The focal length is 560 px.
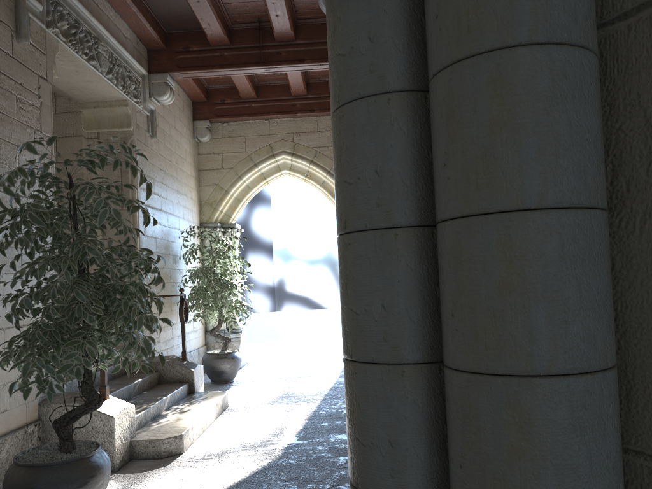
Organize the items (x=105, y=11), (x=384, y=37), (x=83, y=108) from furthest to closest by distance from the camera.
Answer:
1. (x=83, y=108)
2. (x=105, y=11)
3. (x=384, y=37)

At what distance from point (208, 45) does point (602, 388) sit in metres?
5.04

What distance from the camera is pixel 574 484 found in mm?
776

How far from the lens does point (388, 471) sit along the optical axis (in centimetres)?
96

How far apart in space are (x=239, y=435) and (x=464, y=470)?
120 inches

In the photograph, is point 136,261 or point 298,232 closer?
point 136,261

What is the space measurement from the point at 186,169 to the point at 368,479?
568 cm

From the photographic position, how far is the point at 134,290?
2.50 m

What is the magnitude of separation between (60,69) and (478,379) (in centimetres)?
403

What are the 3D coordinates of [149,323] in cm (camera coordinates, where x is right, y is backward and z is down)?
(-72, -231, 22)

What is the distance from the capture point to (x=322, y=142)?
6.67m

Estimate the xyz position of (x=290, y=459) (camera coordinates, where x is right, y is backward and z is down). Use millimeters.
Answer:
(-196, -3123, 1044)

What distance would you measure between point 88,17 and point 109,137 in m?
1.05

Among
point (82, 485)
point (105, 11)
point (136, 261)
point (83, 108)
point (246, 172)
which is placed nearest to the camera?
point (82, 485)

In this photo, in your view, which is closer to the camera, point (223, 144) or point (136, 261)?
point (136, 261)

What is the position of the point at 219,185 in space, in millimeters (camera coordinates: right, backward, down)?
(-1268, -6708, -1013)

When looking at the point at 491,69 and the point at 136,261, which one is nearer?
the point at 491,69

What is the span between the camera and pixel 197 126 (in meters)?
6.58

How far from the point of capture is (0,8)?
2907 millimetres

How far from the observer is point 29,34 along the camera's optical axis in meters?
3.17

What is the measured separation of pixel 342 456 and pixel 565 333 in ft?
8.36

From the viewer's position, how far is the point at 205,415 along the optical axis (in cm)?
386

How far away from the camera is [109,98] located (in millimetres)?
4543
